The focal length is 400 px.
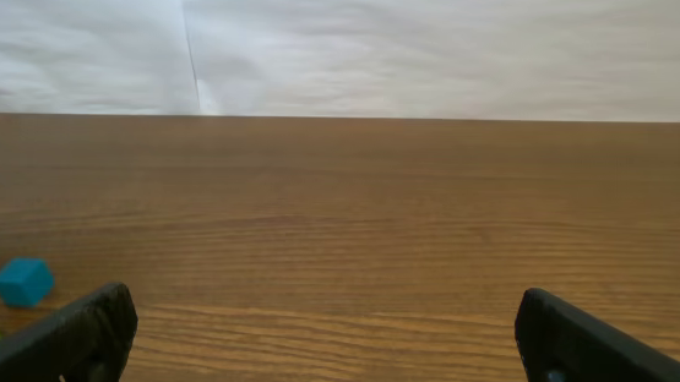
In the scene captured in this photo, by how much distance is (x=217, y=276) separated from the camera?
1.134 ft

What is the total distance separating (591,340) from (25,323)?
373mm

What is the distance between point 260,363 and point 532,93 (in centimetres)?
54.2

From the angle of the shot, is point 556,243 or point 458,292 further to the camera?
point 556,243

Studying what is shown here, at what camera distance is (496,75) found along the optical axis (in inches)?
23.27

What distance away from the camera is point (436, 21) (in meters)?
0.55

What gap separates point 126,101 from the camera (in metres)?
0.63

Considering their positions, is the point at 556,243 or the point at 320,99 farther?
the point at 320,99

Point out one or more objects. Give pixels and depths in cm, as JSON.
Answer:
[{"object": "blue cube", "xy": [22, 282], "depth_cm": 30.0}]

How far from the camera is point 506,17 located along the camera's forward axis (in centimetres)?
54.7

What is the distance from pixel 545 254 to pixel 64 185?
0.53 meters

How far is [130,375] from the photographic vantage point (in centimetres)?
26.6

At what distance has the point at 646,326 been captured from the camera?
0.31 metres

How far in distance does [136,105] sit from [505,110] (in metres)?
0.58

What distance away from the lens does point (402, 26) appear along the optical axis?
0.56m

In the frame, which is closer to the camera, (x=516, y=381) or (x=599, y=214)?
(x=516, y=381)

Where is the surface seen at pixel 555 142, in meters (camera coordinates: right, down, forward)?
(0.300, -0.068, 0.570)

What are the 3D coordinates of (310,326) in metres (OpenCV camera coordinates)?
(-0.023, 0.103, 0.305)
